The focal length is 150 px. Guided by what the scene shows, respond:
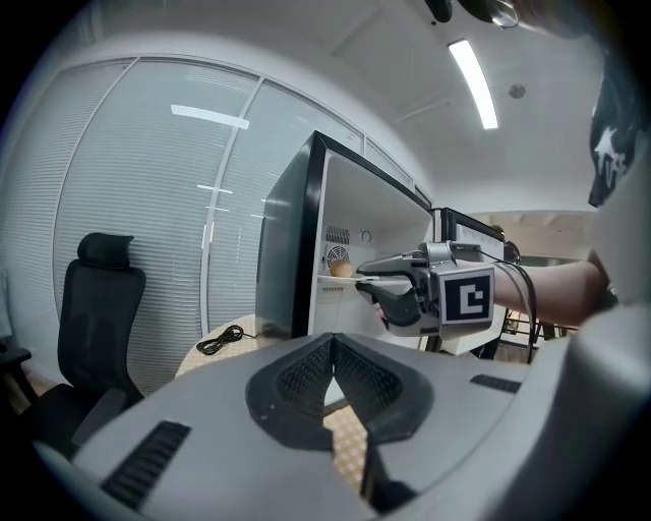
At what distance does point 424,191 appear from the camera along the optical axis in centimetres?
225.4

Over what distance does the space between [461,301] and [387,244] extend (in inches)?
16.67

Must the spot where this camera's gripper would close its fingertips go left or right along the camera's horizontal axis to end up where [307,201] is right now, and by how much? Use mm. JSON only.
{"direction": "left", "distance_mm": 32}

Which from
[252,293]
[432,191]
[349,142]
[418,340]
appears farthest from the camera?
[432,191]

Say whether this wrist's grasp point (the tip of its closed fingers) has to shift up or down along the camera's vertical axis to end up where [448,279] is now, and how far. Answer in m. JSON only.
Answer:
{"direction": "up", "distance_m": 0.035}

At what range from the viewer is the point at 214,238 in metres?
0.711

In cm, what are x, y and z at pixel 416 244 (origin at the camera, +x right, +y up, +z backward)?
(27.1, 4.8, -42.8)

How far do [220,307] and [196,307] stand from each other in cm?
13.0

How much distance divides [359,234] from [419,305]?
38.3cm

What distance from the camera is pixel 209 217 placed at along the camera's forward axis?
687 mm

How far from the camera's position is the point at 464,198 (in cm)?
218.9

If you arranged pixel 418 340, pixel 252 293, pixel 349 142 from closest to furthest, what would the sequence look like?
pixel 418 340, pixel 252 293, pixel 349 142

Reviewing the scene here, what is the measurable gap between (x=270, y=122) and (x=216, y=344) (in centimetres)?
127.8

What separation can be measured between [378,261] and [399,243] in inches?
11.86

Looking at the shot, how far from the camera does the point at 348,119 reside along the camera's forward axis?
1.174 m

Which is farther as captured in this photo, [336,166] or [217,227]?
[217,227]

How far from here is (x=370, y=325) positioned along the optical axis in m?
0.555

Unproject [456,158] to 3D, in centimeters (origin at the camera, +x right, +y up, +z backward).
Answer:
(260.0, 207.0, -221.3)

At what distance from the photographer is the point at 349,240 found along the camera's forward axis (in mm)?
496

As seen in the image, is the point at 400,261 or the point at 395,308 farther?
the point at 400,261

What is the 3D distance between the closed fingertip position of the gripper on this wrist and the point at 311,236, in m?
0.115

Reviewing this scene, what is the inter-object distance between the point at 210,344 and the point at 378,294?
52.2cm

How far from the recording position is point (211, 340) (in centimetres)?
38.9

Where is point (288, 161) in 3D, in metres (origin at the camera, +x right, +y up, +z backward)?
(-0.262, 0.668, -0.913)

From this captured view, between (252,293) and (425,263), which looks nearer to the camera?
(425,263)

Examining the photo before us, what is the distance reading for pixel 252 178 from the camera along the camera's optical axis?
798 mm

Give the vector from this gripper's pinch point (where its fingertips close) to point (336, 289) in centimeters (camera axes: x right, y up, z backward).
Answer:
(2.0, -3.8, -36.7)
